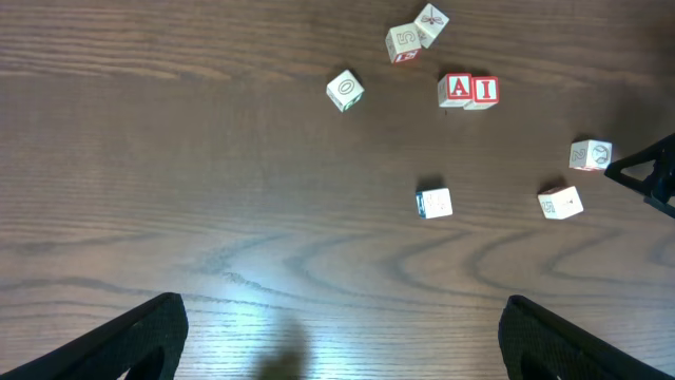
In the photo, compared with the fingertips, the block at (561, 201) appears higher.
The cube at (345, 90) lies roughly 32cm from the fingertips.
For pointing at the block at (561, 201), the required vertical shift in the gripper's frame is down.
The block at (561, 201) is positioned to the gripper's right.
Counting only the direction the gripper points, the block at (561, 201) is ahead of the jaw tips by 27cm.
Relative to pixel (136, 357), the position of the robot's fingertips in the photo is higher.
